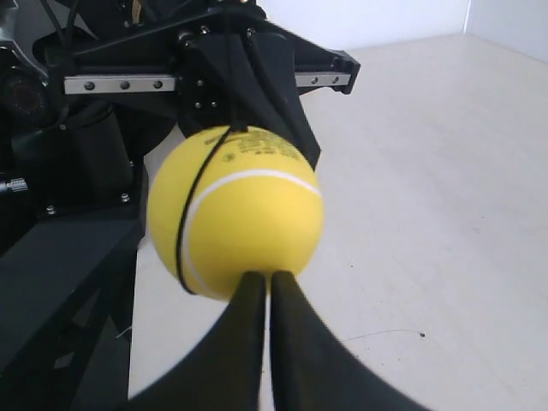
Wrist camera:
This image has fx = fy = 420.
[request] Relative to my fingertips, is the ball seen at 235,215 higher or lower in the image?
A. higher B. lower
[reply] A.
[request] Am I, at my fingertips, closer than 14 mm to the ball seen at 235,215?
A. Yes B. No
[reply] B.
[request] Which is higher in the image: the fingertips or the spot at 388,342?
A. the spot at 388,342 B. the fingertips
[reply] B.
